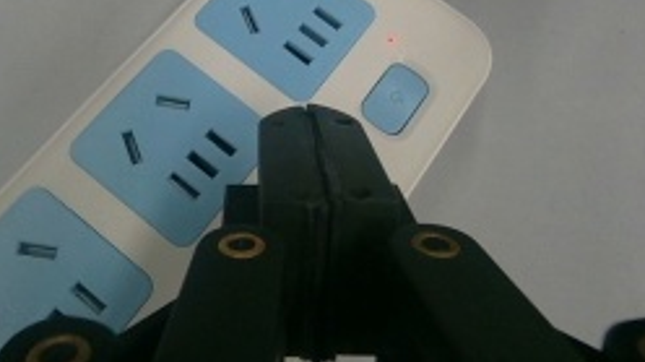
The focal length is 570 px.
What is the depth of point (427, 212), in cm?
15.6
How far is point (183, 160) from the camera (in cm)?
12.3
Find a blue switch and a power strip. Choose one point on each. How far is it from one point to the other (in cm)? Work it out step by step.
Blue switch: at (399, 92), depth: about 13.5 cm
Power strip: at (308, 27), depth: about 13.8 cm
Offset in the image plane: about 2.7 cm
Depth offset = 13.8 - 13.5 = 0.3 cm
Straight-line distance = sqrt(offset in the image plane^2 + depth offset^2) = sqrt(2.7^2 + 0.3^2) = 2.7 cm
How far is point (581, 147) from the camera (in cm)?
16.7
